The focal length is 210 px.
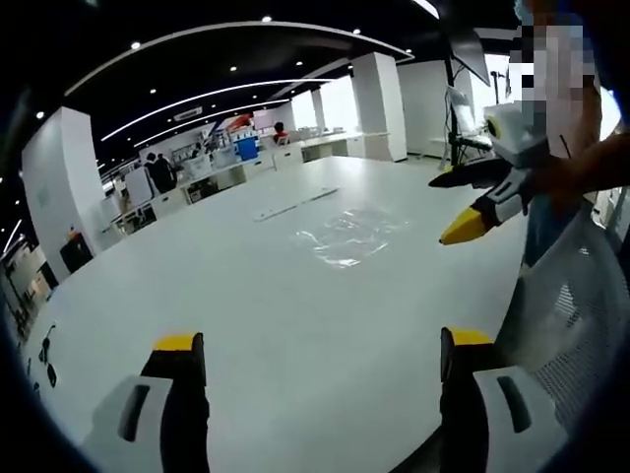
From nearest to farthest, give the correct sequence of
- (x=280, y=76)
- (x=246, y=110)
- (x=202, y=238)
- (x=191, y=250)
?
(x=191, y=250) → (x=202, y=238) → (x=280, y=76) → (x=246, y=110)

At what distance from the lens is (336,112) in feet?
17.128

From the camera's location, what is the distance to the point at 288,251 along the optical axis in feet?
1.372

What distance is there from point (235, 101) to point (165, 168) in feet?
16.181

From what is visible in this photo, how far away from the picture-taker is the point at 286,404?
16.3 cm

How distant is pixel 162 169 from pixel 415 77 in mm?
5386

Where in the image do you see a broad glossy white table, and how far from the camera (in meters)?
[246,286], 0.341 meters

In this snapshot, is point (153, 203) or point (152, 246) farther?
point (153, 203)

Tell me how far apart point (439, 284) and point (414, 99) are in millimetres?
5437

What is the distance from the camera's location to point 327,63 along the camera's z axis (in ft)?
13.269

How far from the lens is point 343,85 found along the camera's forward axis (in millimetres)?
4614

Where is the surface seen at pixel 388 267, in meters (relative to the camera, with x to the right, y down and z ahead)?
(0.107, 0.045, 0.328)

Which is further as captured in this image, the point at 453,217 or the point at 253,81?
the point at 253,81

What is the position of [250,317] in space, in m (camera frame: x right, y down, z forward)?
(-0.104, 0.114, 0.278)

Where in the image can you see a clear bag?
[347, 236]

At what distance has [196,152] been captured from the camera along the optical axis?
15.265 feet

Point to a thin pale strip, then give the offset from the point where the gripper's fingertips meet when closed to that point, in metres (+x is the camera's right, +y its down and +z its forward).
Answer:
[295,202], offset (-0.082, -0.169, 0.538)

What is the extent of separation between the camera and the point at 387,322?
23.8 cm

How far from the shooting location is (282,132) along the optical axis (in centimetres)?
405.9

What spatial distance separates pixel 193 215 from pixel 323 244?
26.35 inches
